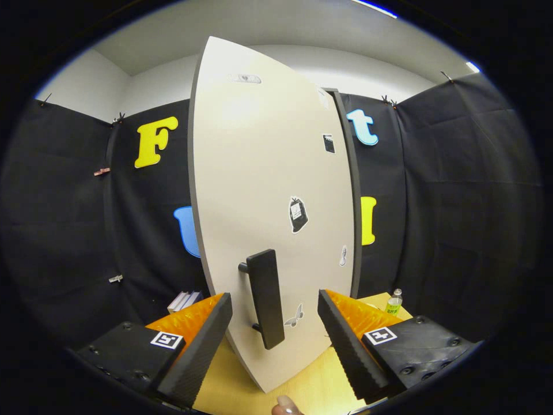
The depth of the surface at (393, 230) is 1020 millimetres.
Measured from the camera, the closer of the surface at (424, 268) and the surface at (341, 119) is the surface at (341, 119).
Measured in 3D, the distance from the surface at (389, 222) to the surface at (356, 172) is 804 millimetres.
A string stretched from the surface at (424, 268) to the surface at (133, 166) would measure 1889 millimetres.
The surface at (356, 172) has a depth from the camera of 424 millimetres.
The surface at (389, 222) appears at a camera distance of 1016 millimetres.
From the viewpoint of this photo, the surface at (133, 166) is 859 millimetres away.
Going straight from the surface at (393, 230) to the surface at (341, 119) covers 928 millimetres.
